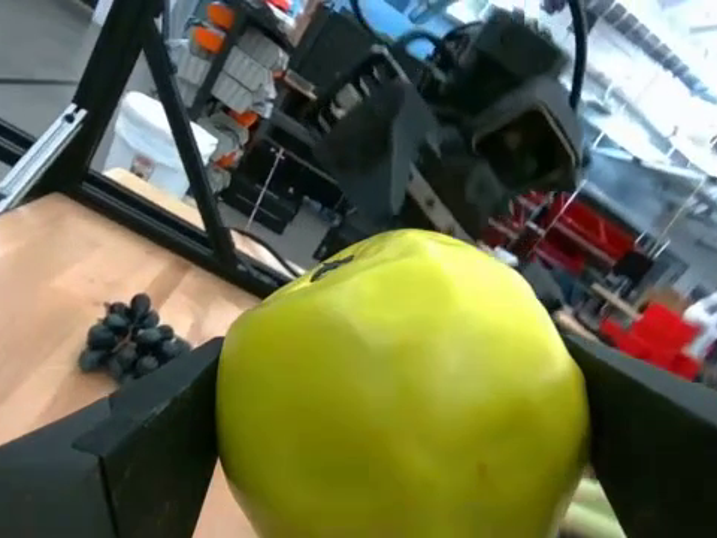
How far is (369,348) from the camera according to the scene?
0.250 ft

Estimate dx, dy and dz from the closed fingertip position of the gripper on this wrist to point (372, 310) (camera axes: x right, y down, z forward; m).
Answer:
(-0.005, -0.012, -0.030)

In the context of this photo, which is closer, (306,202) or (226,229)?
(226,229)

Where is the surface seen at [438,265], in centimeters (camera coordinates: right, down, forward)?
(1.4, -0.1, 8.6)

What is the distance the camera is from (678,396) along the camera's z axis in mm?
75

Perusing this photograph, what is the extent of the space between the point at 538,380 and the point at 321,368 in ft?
0.12

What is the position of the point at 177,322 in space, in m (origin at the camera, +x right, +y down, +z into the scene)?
(-0.187, 0.055, 0.490)

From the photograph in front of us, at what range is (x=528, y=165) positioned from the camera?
27.4 centimetres

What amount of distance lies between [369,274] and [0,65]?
392.2 cm

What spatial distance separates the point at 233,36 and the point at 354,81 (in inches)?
88.74

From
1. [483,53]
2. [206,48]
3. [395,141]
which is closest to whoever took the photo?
[395,141]

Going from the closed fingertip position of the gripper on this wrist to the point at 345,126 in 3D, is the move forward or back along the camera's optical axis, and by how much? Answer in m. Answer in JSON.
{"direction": "forward", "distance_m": 0.132}

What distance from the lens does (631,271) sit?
4186mm

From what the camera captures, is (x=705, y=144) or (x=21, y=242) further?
(x=705, y=144)

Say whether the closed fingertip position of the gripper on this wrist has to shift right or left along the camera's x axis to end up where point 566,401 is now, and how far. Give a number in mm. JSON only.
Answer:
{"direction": "right", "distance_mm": 28}

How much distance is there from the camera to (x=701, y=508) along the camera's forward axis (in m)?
0.07

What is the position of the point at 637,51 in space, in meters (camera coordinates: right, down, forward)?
(2.344, -1.829, 4.095)

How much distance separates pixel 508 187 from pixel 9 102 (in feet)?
10.89

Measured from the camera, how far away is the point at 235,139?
2.70 m

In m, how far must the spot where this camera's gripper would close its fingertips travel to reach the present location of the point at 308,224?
3.68

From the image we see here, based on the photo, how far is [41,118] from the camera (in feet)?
9.03

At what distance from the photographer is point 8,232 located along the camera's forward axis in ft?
1.49

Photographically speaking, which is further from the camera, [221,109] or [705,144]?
[705,144]

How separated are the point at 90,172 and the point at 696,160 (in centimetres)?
512.7

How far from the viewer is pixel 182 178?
7.075 ft

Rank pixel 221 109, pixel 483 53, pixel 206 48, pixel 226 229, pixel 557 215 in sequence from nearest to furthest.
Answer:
pixel 483 53, pixel 226 229, pixel 206 48, pixel 221 109, pixel 557 215

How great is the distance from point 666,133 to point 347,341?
517.7 centimetres
